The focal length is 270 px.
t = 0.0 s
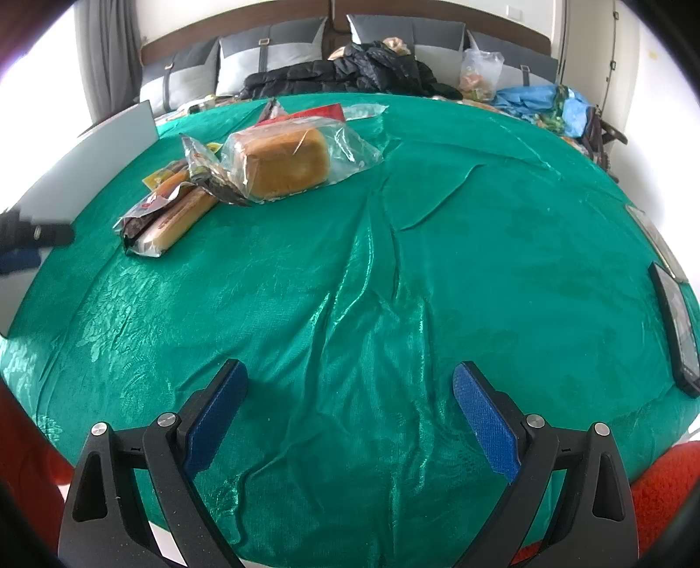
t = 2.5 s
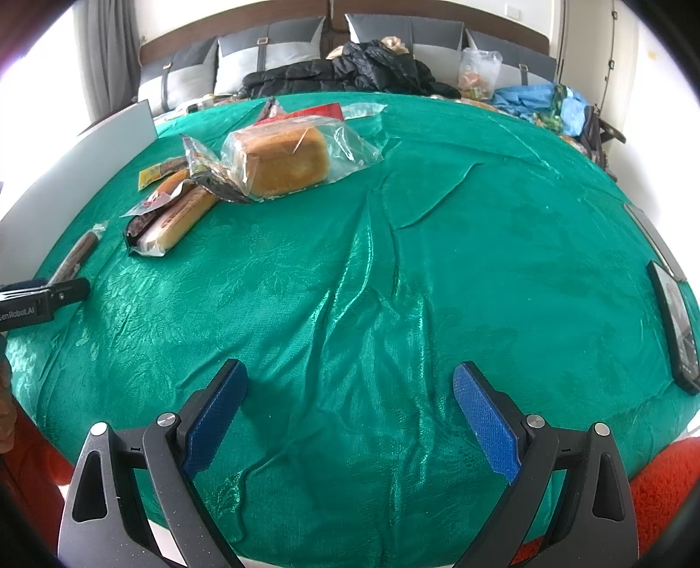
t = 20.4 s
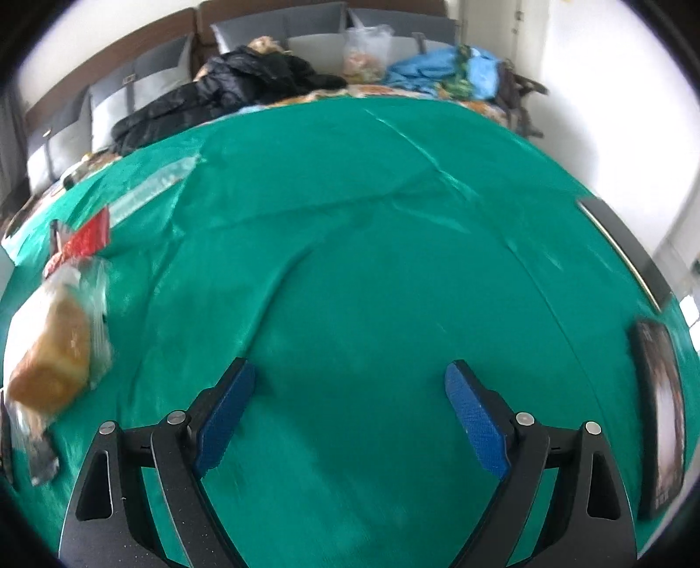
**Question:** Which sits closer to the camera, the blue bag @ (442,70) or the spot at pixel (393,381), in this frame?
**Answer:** The nearer one is the spot at pixel (393,381).

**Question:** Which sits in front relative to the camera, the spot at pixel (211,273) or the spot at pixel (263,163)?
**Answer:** Going with the spot at pixel (211,273).

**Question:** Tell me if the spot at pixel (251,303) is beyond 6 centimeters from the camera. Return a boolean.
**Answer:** True

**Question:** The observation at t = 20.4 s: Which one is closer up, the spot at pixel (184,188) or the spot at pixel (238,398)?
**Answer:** That's the spot at pixel (238,398).

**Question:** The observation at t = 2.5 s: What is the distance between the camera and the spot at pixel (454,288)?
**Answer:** It's about 14.6 centimeters away.

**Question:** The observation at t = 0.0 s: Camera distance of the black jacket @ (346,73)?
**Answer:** About 79.8 centimeters.

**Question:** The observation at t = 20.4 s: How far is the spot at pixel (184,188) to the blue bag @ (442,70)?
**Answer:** About 126.5 centimeters apart.

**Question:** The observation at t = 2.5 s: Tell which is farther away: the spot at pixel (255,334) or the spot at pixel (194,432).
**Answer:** The spot at pixel (255,334) is deeper.

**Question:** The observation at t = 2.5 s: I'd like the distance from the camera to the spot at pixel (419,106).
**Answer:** I'd say 41.9 centimeters.

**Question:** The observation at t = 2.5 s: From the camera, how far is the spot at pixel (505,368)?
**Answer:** 11.4 centimeters, roughly.

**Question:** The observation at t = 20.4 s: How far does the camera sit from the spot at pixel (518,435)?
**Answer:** It's about 6.0 centimeters away.

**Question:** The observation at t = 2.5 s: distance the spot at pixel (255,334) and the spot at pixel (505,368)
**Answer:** The distance is about 12.8 centimeters.

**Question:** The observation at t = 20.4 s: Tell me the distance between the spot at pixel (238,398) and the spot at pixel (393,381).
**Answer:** 6.7 centimeters

